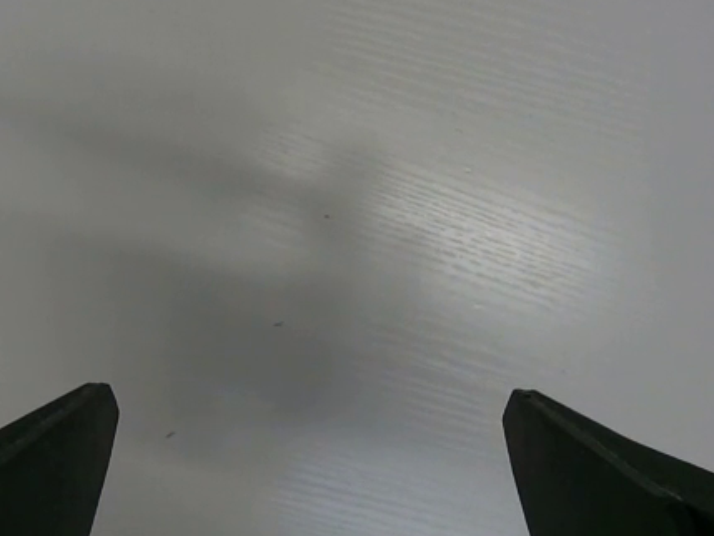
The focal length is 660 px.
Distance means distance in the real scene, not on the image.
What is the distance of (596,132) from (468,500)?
0.16 metres

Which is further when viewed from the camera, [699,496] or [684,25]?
[684,25]

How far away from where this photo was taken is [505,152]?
0.868 feet

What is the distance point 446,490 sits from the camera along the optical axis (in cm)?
27.9

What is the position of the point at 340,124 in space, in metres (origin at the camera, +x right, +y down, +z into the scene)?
(-0.007, -0.056, 0.261)

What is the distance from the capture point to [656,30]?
0.26 metres

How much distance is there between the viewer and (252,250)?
0.870 feet

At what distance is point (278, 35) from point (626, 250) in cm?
16.2

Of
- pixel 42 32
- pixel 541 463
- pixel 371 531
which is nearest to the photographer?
pixel 541 463

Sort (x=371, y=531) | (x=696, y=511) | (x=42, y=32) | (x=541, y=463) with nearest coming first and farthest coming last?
(x=696, y=511) → (x=541, y=463) → (x=42, y=32) → (x=371, y=531)

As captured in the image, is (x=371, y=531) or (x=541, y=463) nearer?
(x=541, y=463)

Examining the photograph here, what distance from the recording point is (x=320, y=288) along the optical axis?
0.27 m

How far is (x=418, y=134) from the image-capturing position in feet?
0.86

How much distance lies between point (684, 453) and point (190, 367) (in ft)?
0.70

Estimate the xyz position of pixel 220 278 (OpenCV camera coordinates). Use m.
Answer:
(-0.056, 0.005, 0.266)

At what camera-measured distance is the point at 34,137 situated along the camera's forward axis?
25.7 cm

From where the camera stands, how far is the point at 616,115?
26.5cm

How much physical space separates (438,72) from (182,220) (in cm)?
11.7

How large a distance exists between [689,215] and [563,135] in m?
0.06

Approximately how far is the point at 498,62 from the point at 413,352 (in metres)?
0.12

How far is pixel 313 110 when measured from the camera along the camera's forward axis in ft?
0.85

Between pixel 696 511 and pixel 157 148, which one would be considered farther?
pixel 157 148

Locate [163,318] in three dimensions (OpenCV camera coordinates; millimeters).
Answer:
(-80, 21, 267)
